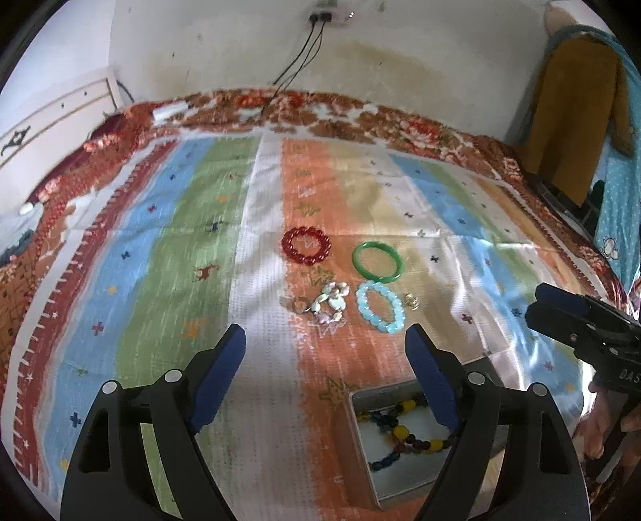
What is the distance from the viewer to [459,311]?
30.0 centimetres

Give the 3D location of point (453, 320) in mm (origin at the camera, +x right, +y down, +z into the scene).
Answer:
(169, 73, 288)

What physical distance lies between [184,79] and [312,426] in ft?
3.929

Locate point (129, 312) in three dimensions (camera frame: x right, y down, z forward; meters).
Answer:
(-0.222, 0.054, 0.210)

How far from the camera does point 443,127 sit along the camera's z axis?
91.6cm

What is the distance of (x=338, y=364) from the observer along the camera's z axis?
231mm

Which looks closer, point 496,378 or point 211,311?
point 496,378

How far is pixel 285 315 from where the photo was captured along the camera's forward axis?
0.257 meters

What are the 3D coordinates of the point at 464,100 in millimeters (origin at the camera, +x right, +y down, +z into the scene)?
(684, -807, 865)

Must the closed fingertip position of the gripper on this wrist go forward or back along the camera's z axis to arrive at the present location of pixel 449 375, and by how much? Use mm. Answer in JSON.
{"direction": "back", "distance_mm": 57}

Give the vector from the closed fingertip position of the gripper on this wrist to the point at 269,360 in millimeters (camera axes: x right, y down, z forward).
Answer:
(-52, 56, 87)

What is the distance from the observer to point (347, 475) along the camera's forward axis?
14.1 cm

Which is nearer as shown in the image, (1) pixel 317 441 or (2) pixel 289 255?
(1) pixel 317 441

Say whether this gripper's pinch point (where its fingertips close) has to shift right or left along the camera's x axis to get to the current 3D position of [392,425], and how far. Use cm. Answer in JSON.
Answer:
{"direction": "right", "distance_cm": 6.1}

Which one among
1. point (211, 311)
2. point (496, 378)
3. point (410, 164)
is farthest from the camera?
point (410, 164)

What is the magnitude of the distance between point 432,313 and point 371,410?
6.15 inches

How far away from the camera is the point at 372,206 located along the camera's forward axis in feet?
1.446

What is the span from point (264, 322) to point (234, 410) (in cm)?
9.8

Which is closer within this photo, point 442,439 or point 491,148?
point 442,439

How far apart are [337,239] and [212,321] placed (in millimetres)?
212

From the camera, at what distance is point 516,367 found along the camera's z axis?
233 millimetres

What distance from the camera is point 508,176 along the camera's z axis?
2.861 feet

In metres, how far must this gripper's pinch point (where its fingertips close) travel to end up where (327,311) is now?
0.142

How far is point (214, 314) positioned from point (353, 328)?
0.493ft

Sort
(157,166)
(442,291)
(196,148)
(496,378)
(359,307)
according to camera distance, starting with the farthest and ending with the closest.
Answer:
1. (196,148)
2. (157,166)
3. (442,291)
4. (359,307)
5. (496,378)

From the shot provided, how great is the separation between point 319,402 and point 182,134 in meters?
0.760

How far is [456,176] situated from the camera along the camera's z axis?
706 mm
